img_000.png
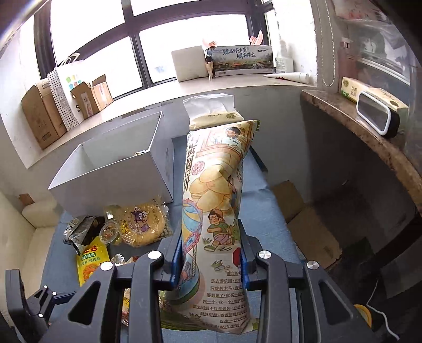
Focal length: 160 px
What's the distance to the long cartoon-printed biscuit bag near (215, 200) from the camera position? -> 9.2 cm
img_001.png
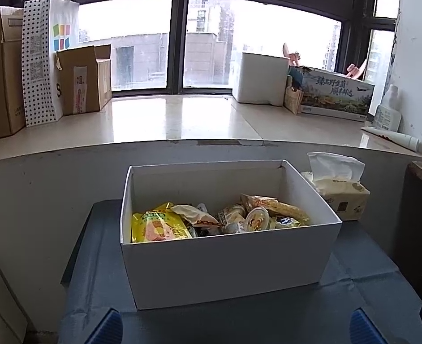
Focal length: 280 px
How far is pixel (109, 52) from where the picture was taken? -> 92.4 cm
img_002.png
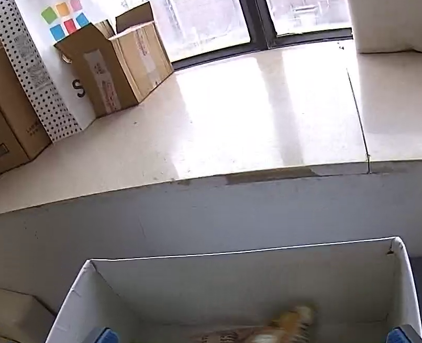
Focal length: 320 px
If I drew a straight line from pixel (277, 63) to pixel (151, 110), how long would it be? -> 25.8 cm
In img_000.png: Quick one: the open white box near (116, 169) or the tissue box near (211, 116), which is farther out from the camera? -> The tissue box
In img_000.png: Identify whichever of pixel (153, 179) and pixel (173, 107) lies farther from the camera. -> Pixel (173, 107)
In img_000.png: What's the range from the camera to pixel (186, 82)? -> 65.0 cm
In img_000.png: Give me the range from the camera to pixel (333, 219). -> 74.8 cm
